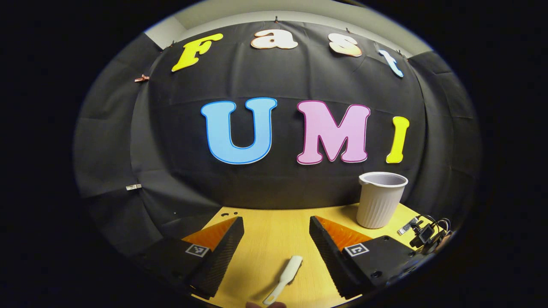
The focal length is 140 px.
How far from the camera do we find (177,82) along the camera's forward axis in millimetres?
476

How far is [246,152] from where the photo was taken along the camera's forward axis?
1.833 ft

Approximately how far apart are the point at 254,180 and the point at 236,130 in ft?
0.869

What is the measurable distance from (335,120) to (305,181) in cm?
33.1

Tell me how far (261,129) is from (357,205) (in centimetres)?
70.2

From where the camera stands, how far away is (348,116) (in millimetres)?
505

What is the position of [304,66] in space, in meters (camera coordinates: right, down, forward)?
(0.131, -0.443, 0.459)

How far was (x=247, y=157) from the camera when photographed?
56.5 centimetres

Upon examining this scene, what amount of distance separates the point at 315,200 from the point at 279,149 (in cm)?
34.9

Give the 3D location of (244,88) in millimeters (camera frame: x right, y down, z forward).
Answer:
(-122, -322, 492)

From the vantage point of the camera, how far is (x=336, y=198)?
63.1cm

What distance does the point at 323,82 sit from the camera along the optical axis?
47.7cm

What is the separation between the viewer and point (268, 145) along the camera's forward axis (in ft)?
1.805

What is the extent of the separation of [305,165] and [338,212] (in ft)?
1.183

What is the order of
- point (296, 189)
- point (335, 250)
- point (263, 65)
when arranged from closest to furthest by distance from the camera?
point (335, 250), point (263, 65), point (296, 189)

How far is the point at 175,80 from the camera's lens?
1.548ft

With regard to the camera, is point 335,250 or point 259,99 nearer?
point 335,250

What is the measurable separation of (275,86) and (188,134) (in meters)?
0.460

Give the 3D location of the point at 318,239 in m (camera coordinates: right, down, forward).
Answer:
(0.043, 0.090, 0.103)

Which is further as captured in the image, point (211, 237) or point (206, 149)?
point (206, 149)

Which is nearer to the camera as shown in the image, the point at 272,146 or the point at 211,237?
the point at 211,237

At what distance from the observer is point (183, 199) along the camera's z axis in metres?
0.608

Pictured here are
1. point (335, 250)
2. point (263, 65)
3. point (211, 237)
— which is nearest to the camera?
point (335, 250)
